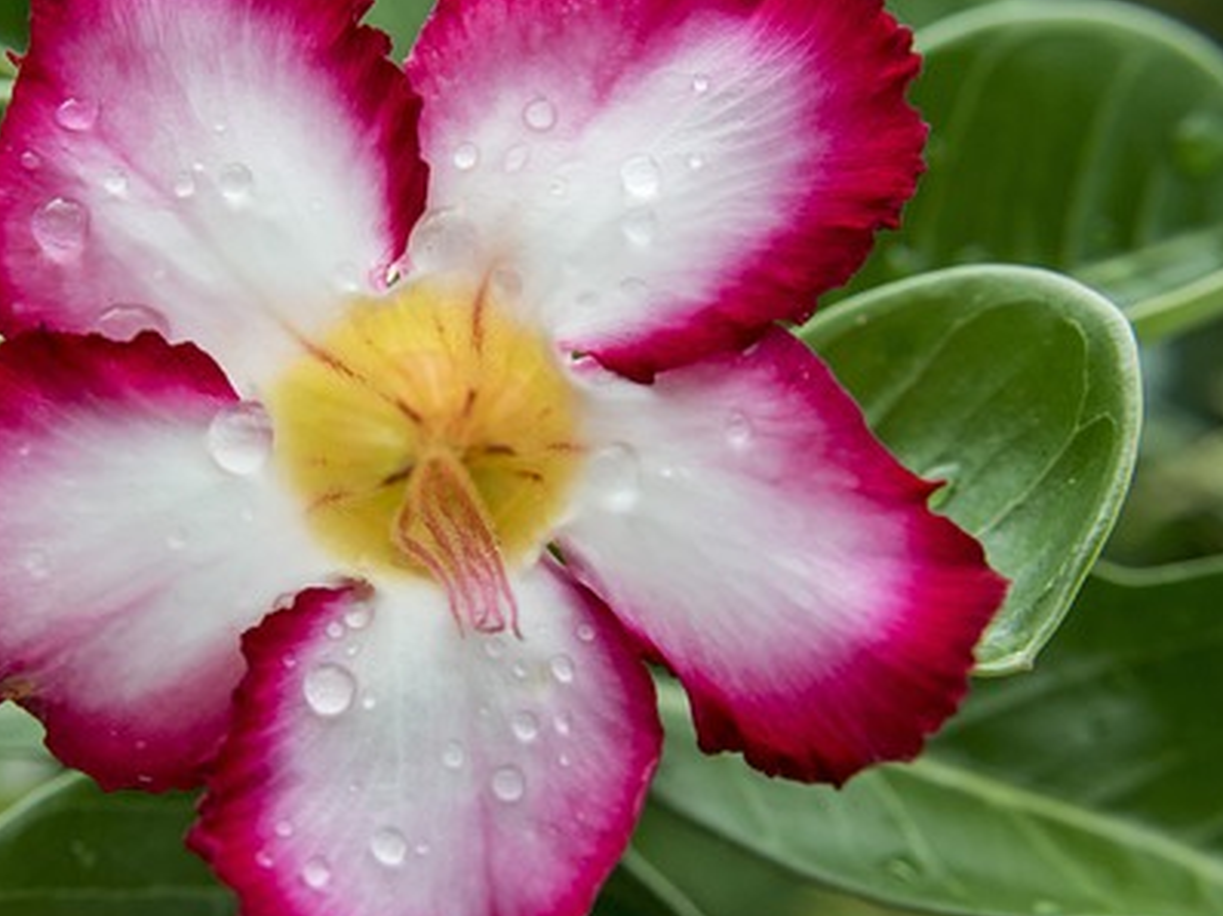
Q1. Estimate the camera's range to the flower petal @ 195,124.
(A) 14.7 inches
(B) 3.1 inches
(C) 32.2 inches
(D) 6.7 inches
A1. D

Q2. How distant is the green leaf @ 1107,164 from the flower petal @ 195,124?
(A) 3.3 inches
(B) 6.3 inches
A2. A

Q3. Find the depth of the yellow flower center @ 431,444.
(A) 7.0 inches
(B) 3.9 inches
(C) 1.2 inches
(D) 2.2 inches
A3. A

Q4. Tell me the distance from the camera to the green leaf @ 1107,164.
(A) 5.4 inches
(B) 9.0 inches
A4. B

Q5. Please give distance of point 161,127 from the yellow flower center @ 431,444.
(A) 1.9 inches
(B) 0.9 inches
A5. B

